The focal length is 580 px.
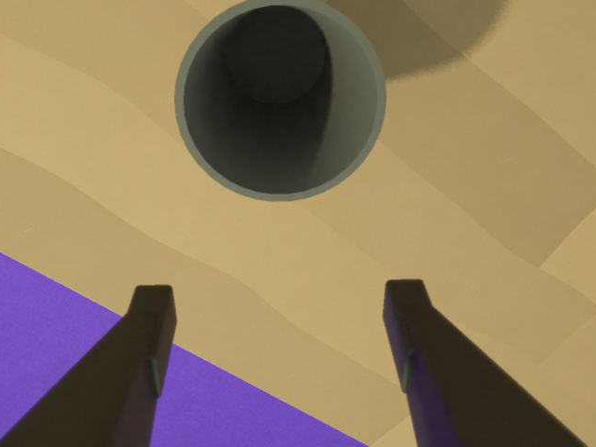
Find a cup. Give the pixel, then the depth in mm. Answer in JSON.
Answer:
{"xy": [280, 99], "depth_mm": 265}

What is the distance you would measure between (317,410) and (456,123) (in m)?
0.198

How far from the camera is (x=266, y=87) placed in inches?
10.32

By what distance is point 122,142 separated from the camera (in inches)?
10.83

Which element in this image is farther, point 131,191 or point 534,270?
point 534,270

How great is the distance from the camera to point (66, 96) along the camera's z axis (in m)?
0.263

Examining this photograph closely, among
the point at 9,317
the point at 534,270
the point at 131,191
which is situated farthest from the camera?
the point at 9,317

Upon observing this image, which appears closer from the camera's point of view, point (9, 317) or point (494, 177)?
point (494, 177)

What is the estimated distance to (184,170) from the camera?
284 millimetres

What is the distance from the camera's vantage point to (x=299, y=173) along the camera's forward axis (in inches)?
8.53

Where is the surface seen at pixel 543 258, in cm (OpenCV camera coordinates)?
(13.3, 1.9, 32.1)

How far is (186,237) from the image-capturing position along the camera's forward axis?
30.2 centimetres

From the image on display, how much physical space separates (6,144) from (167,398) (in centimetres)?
116.1

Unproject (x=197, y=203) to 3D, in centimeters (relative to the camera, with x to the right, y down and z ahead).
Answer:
(-5.1, -1.0, 29.3)

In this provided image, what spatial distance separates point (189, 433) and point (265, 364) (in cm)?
115.4

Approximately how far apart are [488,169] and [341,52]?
0.362 feet

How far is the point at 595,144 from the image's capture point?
290mm

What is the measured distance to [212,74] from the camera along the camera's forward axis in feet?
0.751
